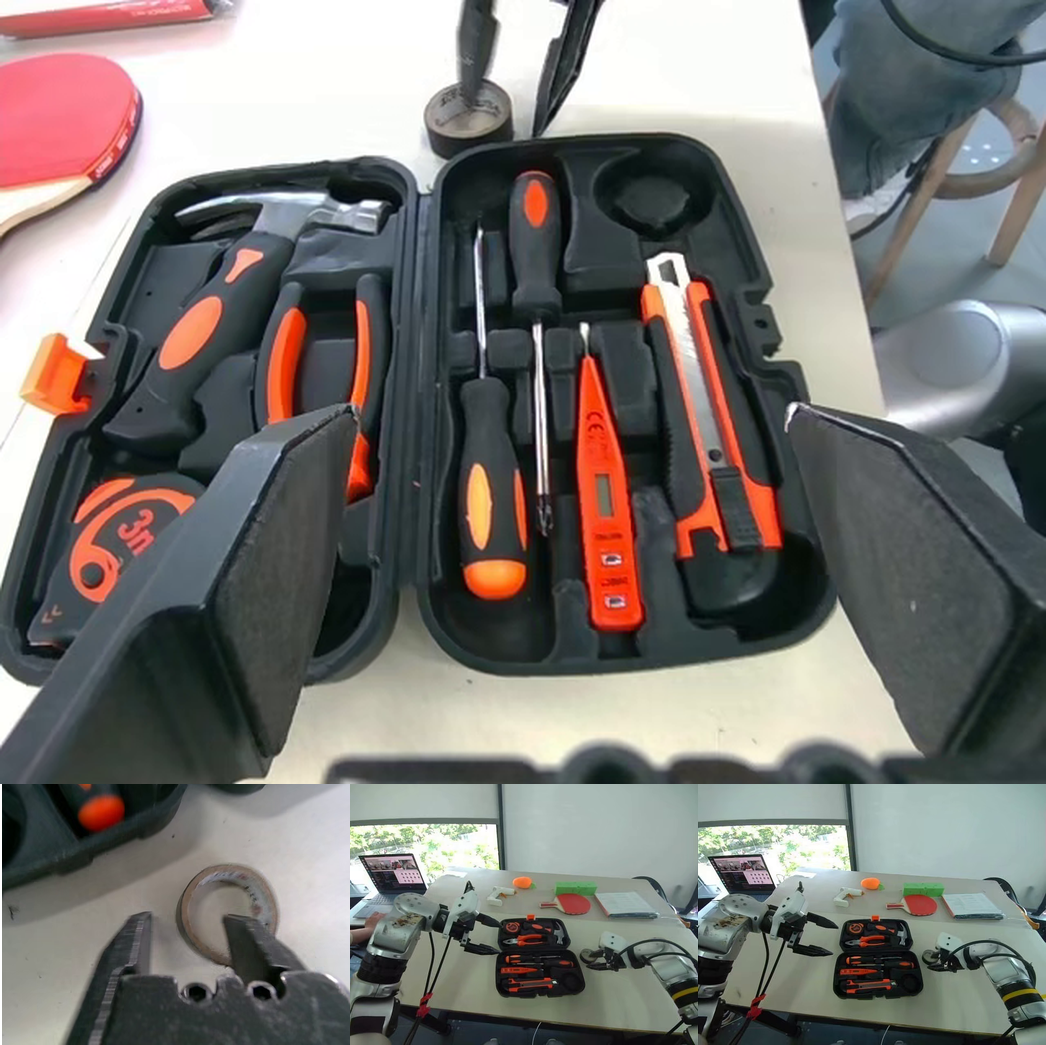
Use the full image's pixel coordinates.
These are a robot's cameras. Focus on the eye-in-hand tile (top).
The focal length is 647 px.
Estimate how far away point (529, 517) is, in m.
0.226
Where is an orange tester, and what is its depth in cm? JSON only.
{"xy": [602, 522], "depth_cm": 21.7}
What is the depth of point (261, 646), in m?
0.067
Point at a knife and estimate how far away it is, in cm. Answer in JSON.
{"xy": [709, 443], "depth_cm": 23.4}
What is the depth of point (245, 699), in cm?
6.5
